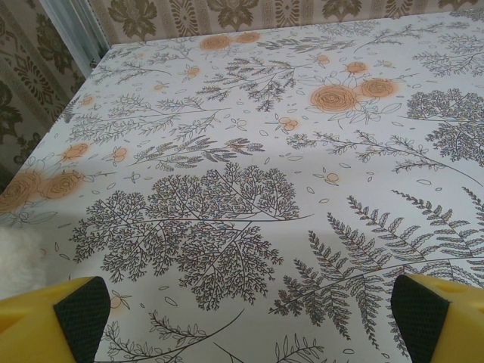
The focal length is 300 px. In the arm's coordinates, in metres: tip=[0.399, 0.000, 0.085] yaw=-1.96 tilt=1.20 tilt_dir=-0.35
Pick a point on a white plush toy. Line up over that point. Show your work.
White plush toy: pixel (23, 261)
Where the gripper would land: (266, 346)
Offset right in the picture: about -0.109 m
Offset up in the picture: about 0.027 m
Picture right, in the arm's axes = (cos(yaw), sin(yaw)) = (cos(-1.96), sin(-1.96)) = (-0.379, -0.925)
Picture up, in the arm's axes = (-sin(yaw), cos(yaw)) = (0.925, -0.379)
Move = offset right * picture right + offset up * picture up = -0.109 * (-0.379, -0.925) + 0.027 * (0.925, -0.379) = (0.066, 0.091) m
Goal = tip + move = (0.399, 0.000) + (0.066, 0.091) = (0.465, 0.091) m
Length of the move = sqrt(0.066^2 + 0.091^2) = 0.112 m
Already lined up (within 0.02 m)? 0.112 >= 0.02, so no
